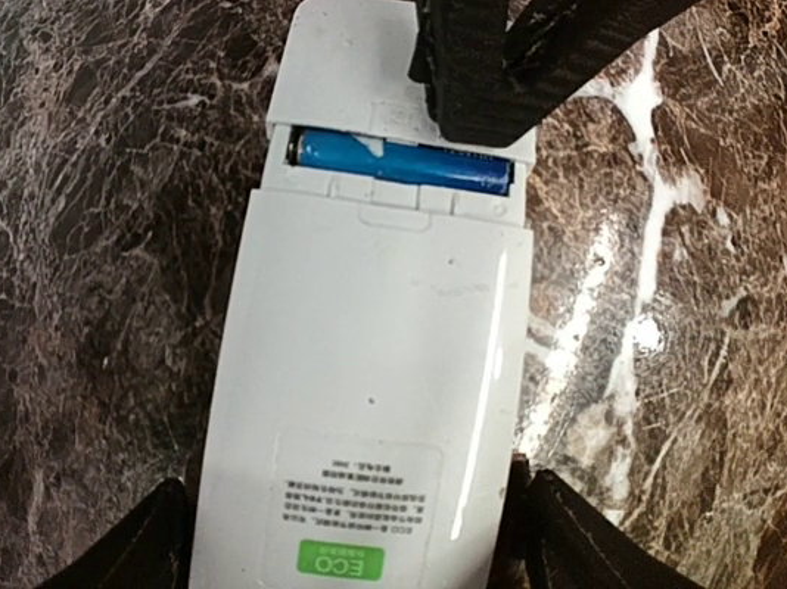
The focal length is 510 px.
When the white remote control seen at x=375, y=340 and the white battery cover seen at x=347, y=59 are compared by distance to the fingertips, the closer is the white remote control.
